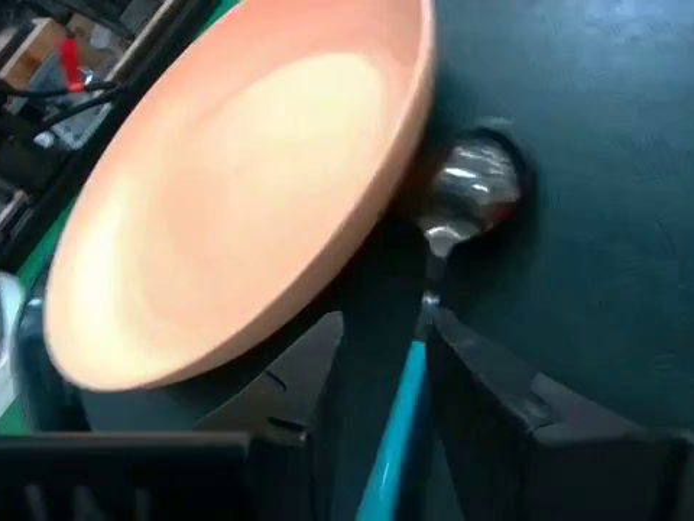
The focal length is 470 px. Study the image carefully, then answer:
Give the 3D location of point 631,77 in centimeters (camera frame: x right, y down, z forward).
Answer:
(9.4, -6.0, 15.2)

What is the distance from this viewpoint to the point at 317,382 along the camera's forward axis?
0.235 feet

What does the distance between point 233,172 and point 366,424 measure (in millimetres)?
156

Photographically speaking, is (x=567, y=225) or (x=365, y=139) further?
(x=365, y=139)

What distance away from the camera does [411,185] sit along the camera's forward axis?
163 mm

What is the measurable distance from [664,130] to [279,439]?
14.4cm

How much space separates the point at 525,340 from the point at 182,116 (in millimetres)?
243

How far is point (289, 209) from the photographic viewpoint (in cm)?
21.2

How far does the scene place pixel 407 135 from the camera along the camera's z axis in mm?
150

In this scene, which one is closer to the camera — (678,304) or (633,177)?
(678,304)

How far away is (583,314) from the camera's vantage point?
0.419ft

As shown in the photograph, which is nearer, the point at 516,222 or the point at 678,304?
the point at 678,304

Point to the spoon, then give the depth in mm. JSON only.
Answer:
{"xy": [402, 411], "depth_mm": 134}

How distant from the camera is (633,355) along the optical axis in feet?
0.382

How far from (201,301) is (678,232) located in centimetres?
18.3

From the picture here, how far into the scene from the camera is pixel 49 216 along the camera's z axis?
15.88 inches

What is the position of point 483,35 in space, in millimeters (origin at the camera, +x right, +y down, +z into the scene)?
(60, -98, 202)

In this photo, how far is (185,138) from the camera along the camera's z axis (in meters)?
0.285
